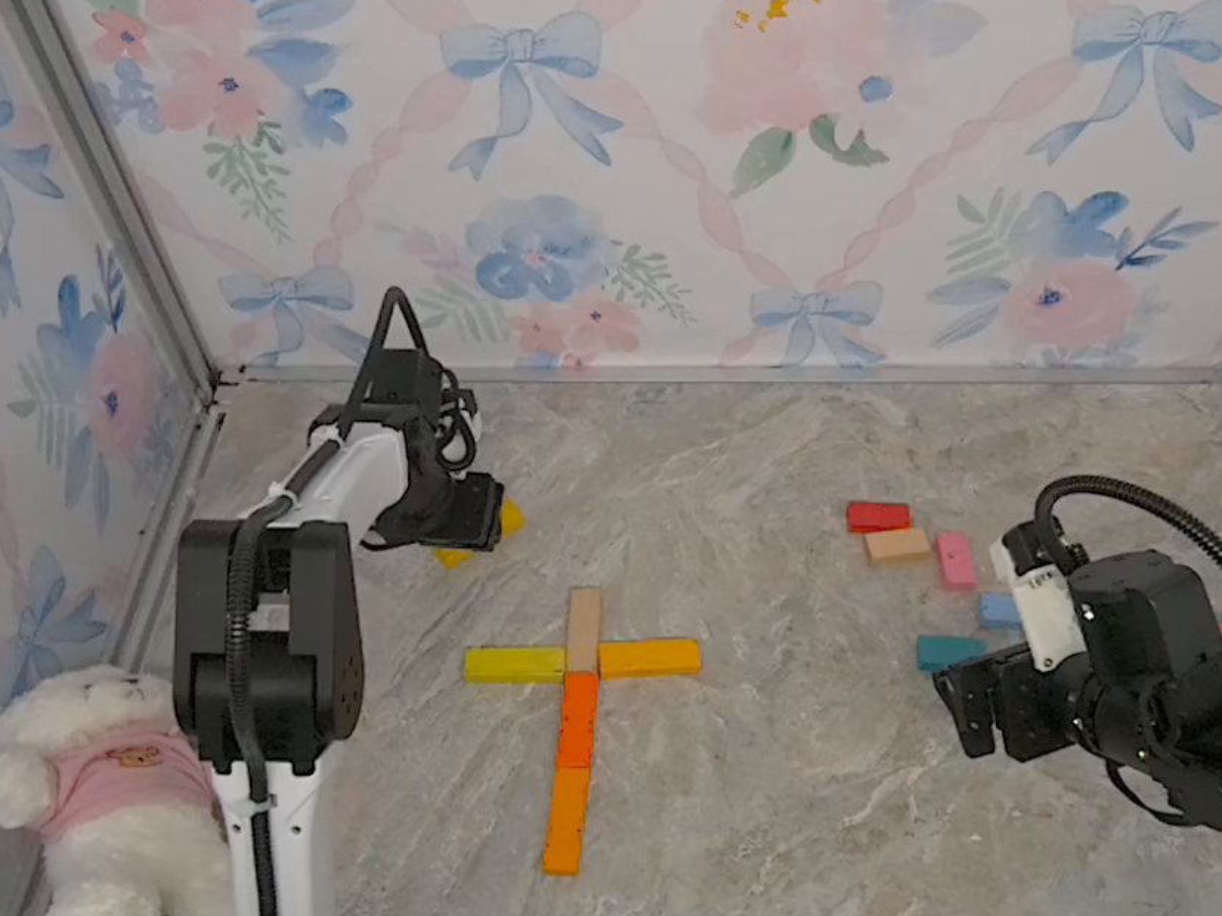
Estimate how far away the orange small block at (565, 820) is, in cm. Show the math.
Endpoints: (565, 764), (565, 875)
True size ≈ 8.9 cm
Size in the image = 875 - 764 = 111 px
Focal length ≈ 1100 px
Depth = focal length · true size / size in the image = 1100 · 8.9 / 111 = 88.2 cm
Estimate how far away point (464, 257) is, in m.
1.148
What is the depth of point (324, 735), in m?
0.618
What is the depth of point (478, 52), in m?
0.974
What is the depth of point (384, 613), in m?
1.035
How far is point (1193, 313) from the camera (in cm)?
121.0
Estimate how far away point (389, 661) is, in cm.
100.1
